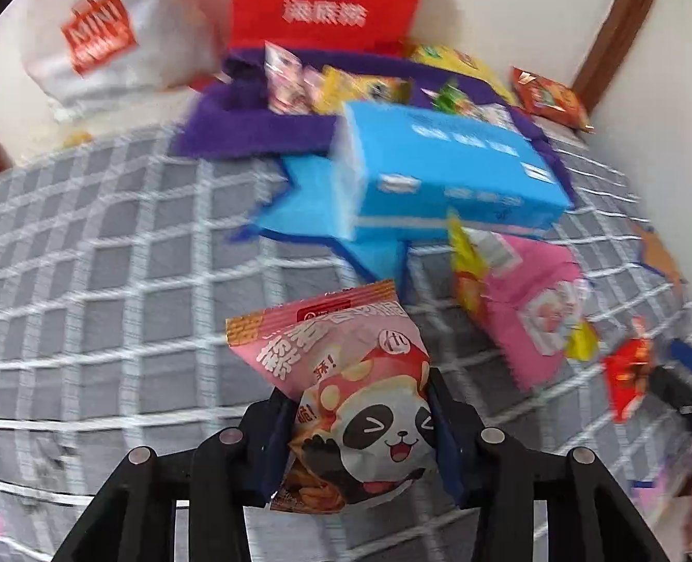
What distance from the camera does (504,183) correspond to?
0.557 ft

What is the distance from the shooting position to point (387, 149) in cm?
16.2

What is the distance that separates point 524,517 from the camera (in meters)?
0.04

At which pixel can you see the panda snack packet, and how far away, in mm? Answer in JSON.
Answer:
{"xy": [361, 401], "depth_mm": 85}

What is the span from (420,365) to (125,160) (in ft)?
0.88

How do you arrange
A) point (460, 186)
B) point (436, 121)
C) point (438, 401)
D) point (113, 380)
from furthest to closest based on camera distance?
1. point (436, 121)
2. point (460, 186)
3. point (113, 380)
4. point (438, 401)

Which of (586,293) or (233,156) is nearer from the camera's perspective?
(586,293)

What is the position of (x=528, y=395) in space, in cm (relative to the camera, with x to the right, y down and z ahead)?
(9.9, 6.2, 14.4)

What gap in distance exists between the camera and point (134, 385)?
0.12 meters

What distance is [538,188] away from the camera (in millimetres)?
176

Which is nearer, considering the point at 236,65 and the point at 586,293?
the point at 586,293

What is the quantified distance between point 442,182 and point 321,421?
0.13 metres

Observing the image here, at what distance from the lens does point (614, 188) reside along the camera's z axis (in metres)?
0.34

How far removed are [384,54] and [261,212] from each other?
0.31 m

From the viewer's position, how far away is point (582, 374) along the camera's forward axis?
6.15 inches

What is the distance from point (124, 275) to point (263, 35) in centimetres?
32.8

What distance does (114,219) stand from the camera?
0.18 meters

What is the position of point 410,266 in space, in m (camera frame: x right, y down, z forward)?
(0.039, -0.009, 0.191)
